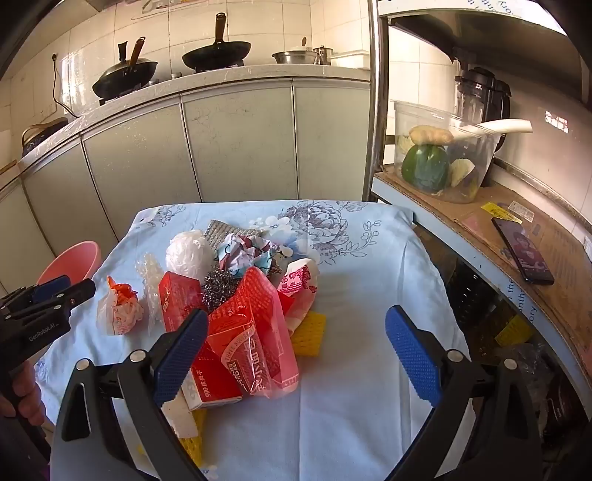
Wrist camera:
Input: Check whether the spot at [262, 315] lies at a greater depth than the spot at [322, 288].
Output: No
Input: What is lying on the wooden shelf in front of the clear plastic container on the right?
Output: A mobile phone
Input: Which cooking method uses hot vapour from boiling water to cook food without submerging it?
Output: Steaming
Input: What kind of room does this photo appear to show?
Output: It appears to be a kitchen with tiled walls.
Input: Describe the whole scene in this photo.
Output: A cluttered pile of crumpled wrappers, red packaging, a scourer and other bits sits on a table covered with a pale blue floral cloth. Behind it is a kitchen counter with pans on top, and to the right is a shelf holding a clear container of produce and a phone. Black gripper arms with blue pads reach in from the bottom of the view.
Input: Could you figure out which of the spot at [309, 130] and the point at pixel [179, 297] is farther away?
Output: The spot at [309, 130]
Input: how far away is the red bag at pixel [255, 333] from the steel scourer at pixel [218, 287]
Output: Around 6.4cm
Input: Depth-wise, which is further back, the red bag at pixel [255, 333] or the steel scourer at pixel [218, 287]?
Output: The steel scourer
